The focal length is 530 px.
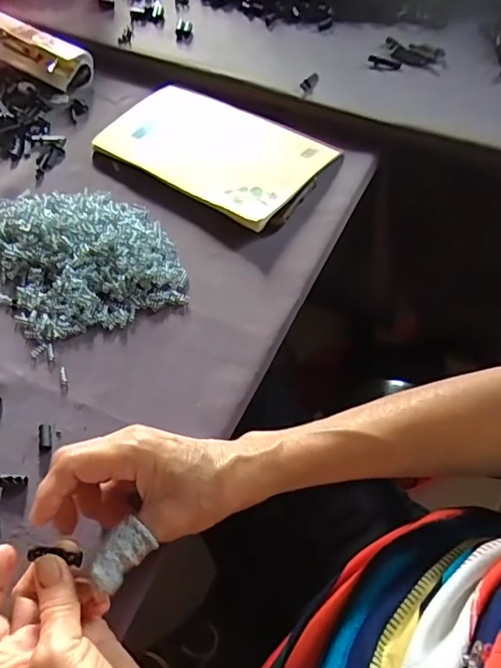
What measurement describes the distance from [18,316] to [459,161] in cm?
43.0

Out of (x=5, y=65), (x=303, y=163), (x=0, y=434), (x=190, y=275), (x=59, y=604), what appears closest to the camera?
(x=59, y=604)

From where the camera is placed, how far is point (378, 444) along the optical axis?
0.329m

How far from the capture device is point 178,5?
2.274 feet

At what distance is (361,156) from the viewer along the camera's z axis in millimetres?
555

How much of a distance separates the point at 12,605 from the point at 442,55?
2.156ft

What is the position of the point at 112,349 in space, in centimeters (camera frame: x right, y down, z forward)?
(-11.0, 1.4, 40.7)

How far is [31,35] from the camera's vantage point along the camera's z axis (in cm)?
61.6

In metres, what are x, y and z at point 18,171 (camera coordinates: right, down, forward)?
(-0.237, -0.162, 0.531)

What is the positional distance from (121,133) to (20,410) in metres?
0.309

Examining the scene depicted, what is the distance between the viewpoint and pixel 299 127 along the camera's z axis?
578mm

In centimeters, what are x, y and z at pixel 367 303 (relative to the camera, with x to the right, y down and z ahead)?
(17.5, -4.2, 83.9)

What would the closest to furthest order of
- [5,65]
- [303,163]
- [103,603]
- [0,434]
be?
[103,603], [0,434], [303,163], [5,65]

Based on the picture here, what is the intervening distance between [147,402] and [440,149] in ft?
1.233

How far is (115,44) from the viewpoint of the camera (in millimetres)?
642

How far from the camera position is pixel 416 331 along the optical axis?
0.829m

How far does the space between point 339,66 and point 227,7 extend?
0.175 metres

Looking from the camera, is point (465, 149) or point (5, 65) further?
point (5, 65)

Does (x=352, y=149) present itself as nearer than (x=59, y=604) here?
No

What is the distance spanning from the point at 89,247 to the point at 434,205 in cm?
35.1

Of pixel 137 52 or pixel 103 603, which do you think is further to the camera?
pixel 137 52

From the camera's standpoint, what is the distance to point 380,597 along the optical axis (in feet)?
1.003

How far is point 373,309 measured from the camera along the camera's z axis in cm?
85.1
